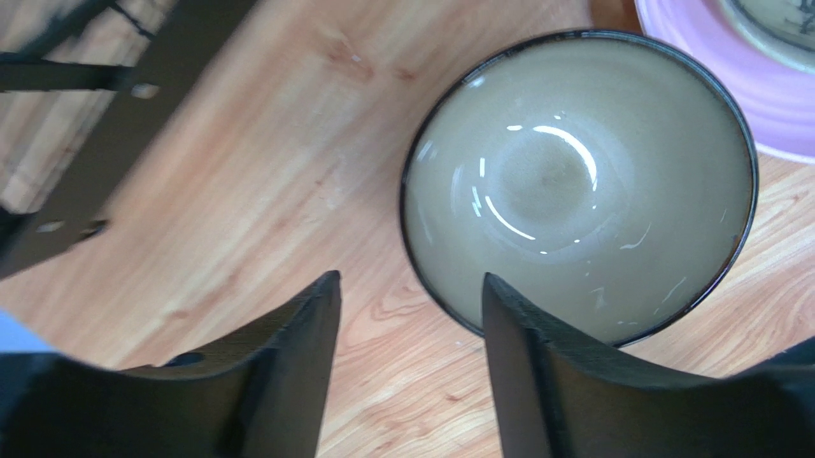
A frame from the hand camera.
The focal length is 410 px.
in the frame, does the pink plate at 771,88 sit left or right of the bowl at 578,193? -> Right.
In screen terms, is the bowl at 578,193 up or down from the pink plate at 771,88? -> Down.
